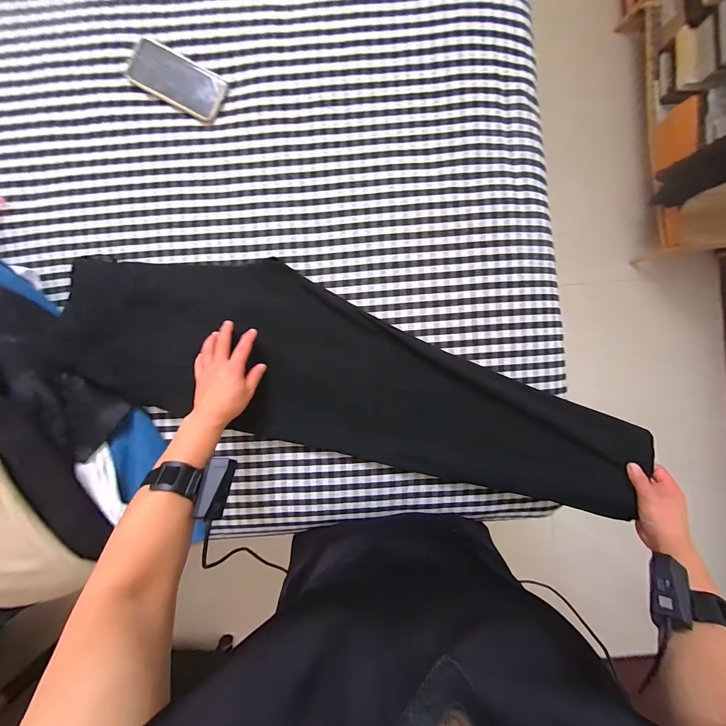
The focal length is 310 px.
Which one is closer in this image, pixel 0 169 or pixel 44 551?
pixel 44 551

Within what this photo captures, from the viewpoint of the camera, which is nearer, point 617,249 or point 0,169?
point 0,169

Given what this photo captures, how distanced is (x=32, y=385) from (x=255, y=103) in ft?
1.980

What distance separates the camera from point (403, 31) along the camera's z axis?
20.83 inches

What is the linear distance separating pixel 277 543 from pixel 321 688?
46.4cm

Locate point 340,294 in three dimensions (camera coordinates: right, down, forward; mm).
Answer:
(-39, -122, 543)

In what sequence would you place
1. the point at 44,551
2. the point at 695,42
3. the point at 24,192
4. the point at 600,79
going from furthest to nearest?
the point at 600,79 > the point at 695,42 > the point at 24,192 > the point at 44,551

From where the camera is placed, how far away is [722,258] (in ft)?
3.805

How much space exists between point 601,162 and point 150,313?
74.72 inches

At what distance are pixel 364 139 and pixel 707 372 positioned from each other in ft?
5.873

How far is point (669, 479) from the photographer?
18.44 inches

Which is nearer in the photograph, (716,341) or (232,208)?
(232,208)

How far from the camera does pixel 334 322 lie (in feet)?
1.885

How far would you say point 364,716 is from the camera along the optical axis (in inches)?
6.61

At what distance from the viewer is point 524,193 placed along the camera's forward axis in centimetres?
53.3

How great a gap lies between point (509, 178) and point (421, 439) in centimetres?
48.9

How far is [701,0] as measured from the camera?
95.7 centimetres

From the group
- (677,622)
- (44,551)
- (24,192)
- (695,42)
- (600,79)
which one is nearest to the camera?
(677,622)

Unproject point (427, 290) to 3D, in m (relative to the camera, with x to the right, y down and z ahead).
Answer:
(0.113, -0.128, 0.536)

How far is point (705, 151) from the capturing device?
954mm

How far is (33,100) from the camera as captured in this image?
1.768 feet

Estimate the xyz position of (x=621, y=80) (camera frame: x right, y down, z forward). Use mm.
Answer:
(1053, -1150, 1240)

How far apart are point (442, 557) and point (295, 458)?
0.294 meters
